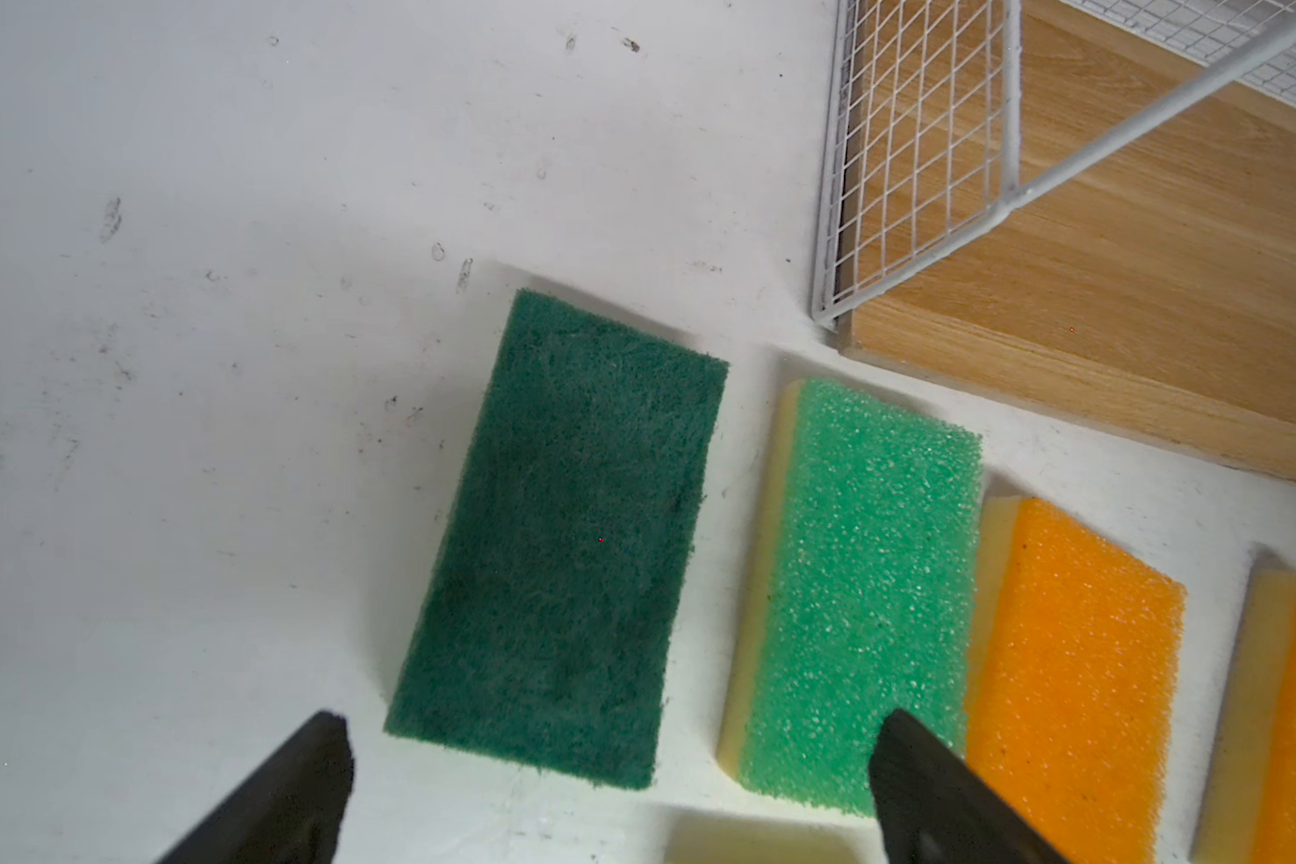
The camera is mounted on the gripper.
Relative to the camera, the light green sponge located at (859, 597) sits at a depth of eighteen centimetres.
Relative to the camera, the orange sponge located at (1274, 802) sits at a depth of twenty-one centimetres.
Relative to the camera, the dark green sponge located at (531, 678) sits at a depth of fifteen centimetres.
